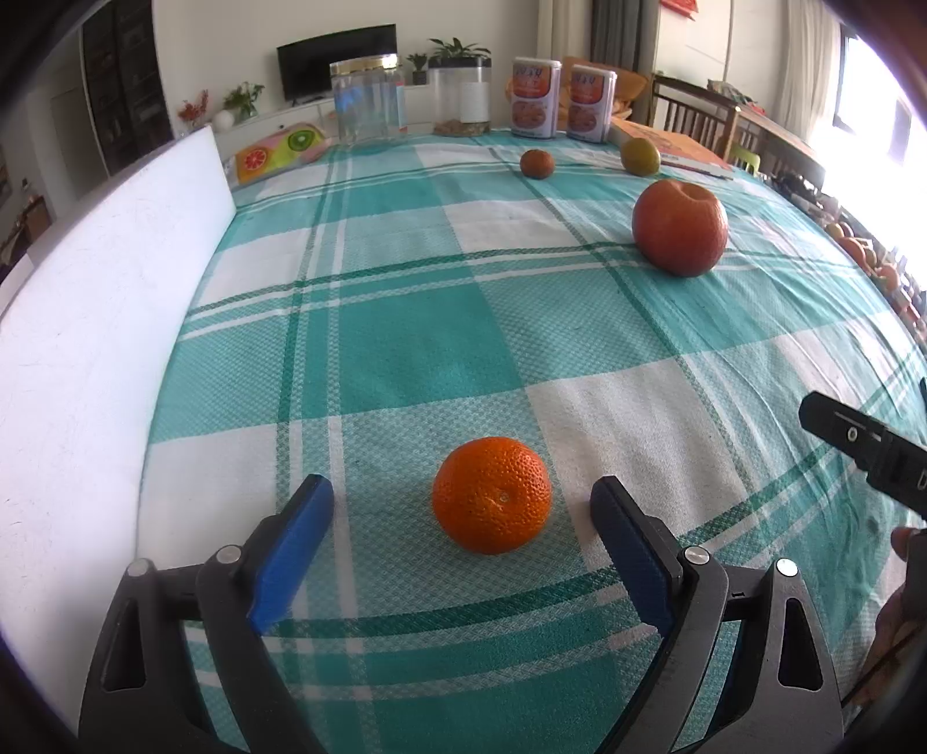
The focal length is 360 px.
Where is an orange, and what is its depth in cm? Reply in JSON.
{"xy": [491, 490], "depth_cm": 8.8}
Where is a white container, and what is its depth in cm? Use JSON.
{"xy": [526, 119], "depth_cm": 36.2}
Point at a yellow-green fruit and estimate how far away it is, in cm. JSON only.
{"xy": [638, 153], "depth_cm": 28.8}
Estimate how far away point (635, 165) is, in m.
0.30
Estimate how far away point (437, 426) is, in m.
0.13
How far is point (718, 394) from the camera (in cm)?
13.3
